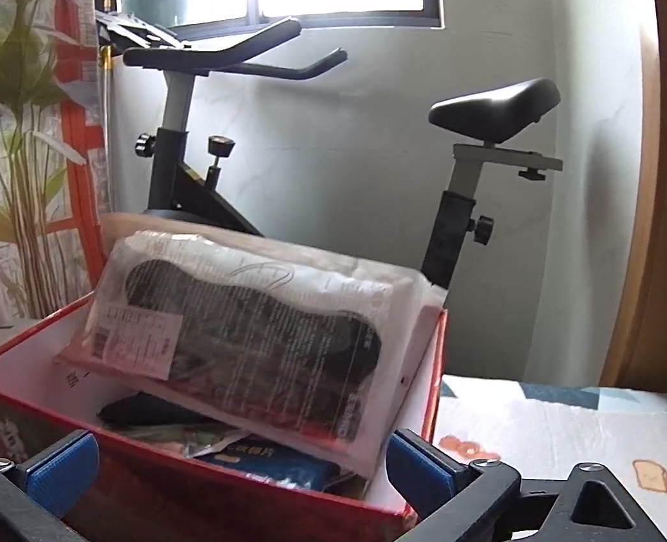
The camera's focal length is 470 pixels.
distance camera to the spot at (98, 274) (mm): 815
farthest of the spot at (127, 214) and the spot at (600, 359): spot at (600, 359)
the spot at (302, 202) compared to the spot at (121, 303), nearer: spot at (121, 303)
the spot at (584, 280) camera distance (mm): 776
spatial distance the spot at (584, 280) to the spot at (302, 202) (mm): 698
